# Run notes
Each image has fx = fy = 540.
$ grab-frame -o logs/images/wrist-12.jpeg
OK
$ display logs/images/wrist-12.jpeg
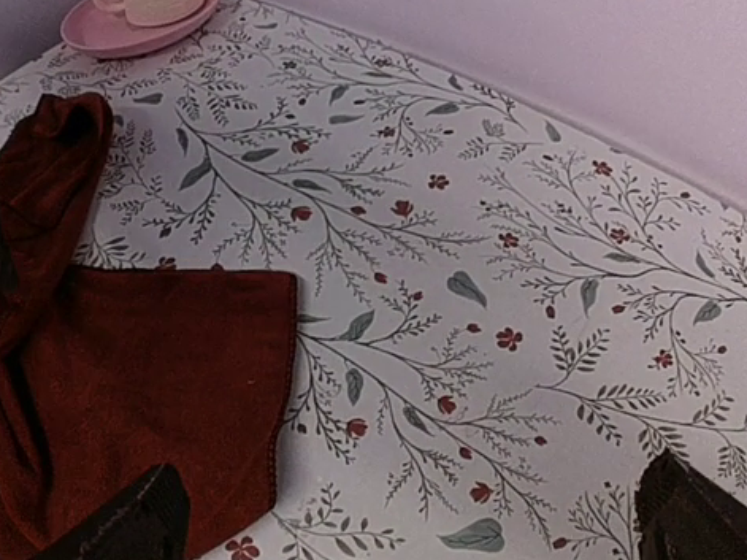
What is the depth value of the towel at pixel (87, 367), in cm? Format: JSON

{"estimate_cm": 28.7}

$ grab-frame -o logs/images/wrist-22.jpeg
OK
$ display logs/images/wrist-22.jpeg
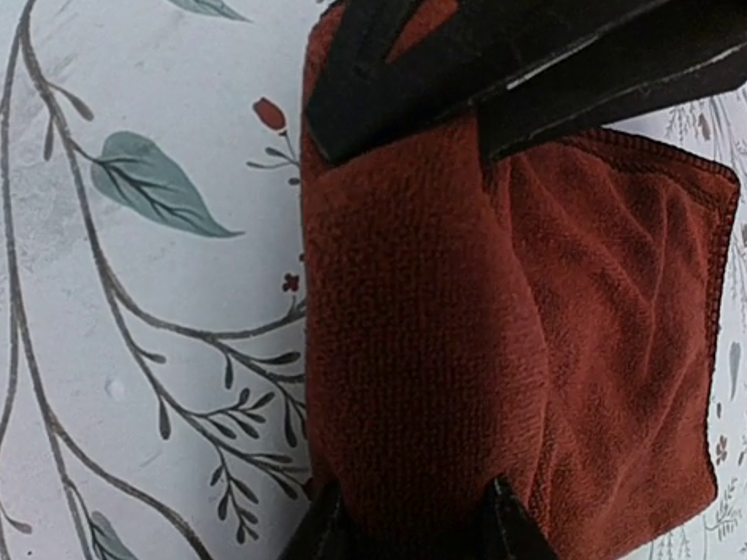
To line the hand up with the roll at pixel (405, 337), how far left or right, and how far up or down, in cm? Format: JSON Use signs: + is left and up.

{"left_cm": 0.2, "up_cm": 3.6}

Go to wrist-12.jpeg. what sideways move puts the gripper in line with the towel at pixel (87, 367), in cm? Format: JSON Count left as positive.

{"left_cm": 19.9}

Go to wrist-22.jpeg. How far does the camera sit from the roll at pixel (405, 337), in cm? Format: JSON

{"estimate_cm": 8.1}

